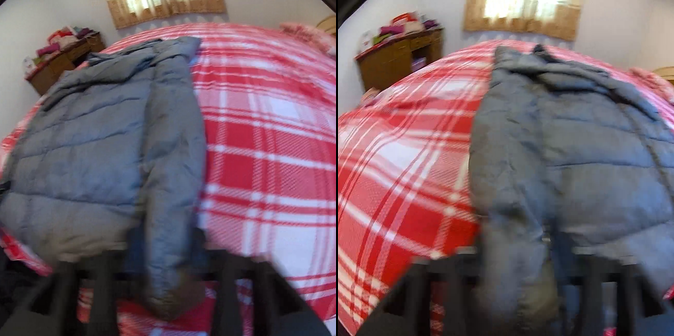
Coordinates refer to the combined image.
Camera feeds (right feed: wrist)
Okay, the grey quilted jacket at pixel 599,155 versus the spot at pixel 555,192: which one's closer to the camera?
the spot at pixel 555,192
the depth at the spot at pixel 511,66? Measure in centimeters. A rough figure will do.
23 centimeters
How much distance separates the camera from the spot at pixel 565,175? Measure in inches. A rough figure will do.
5 inches
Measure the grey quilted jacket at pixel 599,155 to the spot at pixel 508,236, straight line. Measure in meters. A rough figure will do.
0.12 meters
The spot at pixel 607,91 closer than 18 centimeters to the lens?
no
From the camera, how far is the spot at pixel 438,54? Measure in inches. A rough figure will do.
63 inches
